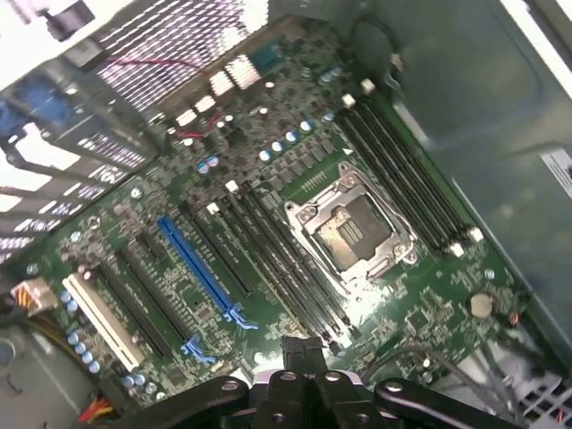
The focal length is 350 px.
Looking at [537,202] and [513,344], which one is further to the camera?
[513,344]

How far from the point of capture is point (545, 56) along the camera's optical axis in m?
0.149

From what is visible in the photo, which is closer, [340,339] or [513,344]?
[340,339]

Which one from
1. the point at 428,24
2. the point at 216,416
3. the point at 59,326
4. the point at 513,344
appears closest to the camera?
the point at 216,416

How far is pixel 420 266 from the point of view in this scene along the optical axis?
296mm

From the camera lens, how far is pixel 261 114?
0.949 ft

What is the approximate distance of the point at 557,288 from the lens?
26.2 centimetres

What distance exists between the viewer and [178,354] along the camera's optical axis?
0.927ft

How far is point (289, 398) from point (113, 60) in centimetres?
18.1

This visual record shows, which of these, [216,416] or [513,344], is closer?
[216,416]

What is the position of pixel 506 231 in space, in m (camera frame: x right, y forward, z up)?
(0.173, 0.273, -0.010)

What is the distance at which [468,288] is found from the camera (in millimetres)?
298

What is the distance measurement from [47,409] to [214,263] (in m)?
0.146

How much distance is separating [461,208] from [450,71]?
125mm

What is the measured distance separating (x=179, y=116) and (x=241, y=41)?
0.073 metres

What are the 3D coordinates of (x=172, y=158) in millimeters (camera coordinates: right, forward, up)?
(-92, 287, 49)

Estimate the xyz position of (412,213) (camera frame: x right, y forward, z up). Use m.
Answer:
(0.107, 0.295, 0.005)

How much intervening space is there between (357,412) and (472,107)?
0.210m

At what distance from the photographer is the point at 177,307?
11.19 inches

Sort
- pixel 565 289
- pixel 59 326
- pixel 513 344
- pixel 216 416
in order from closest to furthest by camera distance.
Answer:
pixel 216 416 → pixel 565 289 → pixel 59 326 → pixel 513 344

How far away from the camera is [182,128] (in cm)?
28.5

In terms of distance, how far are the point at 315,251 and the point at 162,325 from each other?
0.453ft

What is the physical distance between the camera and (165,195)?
28.6 cm
